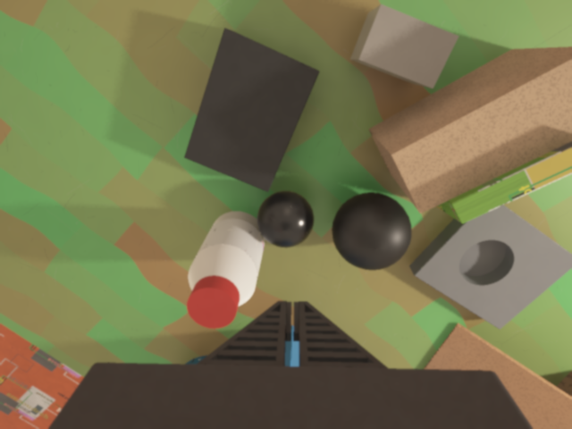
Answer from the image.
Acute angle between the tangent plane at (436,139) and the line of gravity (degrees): 90
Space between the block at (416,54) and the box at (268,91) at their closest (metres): 0.02
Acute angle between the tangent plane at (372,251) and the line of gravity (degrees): 82
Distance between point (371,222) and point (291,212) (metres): 0.05
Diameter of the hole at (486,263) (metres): 0.04
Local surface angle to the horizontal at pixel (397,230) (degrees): 38
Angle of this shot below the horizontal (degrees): 66
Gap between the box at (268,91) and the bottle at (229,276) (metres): 0.03
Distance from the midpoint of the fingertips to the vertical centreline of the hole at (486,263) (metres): 0.16
